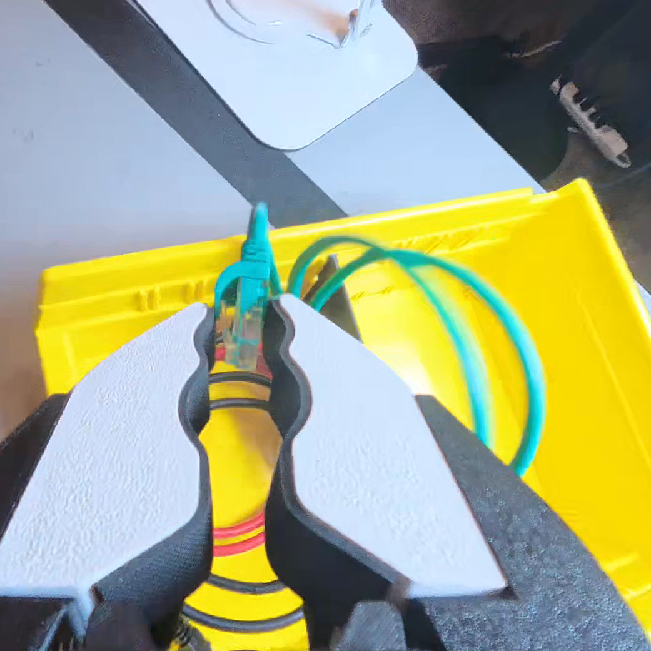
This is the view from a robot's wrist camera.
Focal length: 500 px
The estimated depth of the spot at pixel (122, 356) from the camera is 9.9 centimetres.
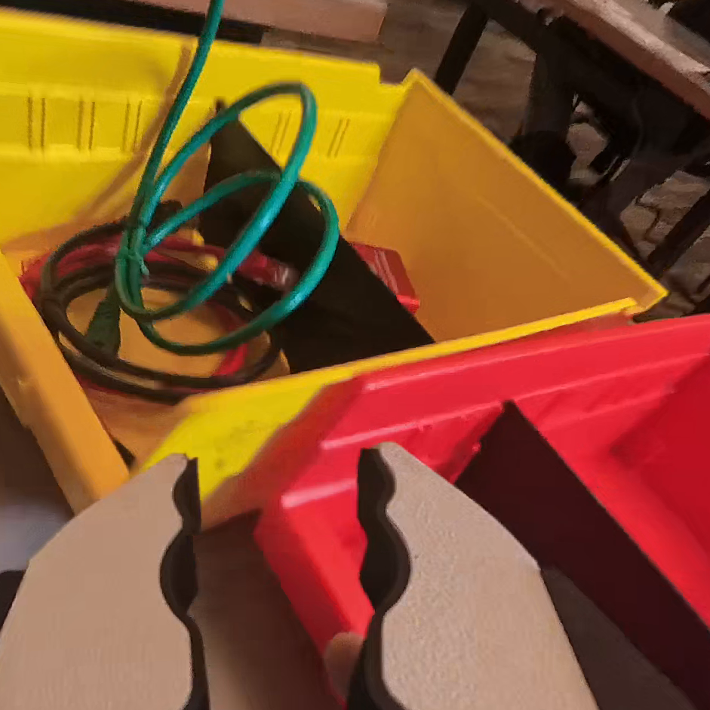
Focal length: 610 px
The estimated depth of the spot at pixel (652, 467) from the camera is 39.2 centimetres.
